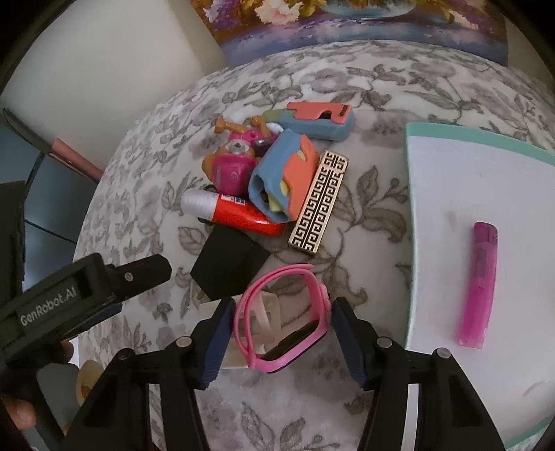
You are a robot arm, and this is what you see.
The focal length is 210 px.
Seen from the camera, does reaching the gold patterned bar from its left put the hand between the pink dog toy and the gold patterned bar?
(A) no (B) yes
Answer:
(B) yes
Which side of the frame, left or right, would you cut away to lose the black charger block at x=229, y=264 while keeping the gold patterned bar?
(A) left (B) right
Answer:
(A) left
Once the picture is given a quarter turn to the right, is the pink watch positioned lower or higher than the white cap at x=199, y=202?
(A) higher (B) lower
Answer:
(B) lower
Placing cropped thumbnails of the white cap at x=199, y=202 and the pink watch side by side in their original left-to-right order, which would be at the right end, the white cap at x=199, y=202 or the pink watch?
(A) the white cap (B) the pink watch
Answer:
(B) the pink watch
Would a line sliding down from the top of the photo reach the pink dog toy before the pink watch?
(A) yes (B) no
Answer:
(A) yes
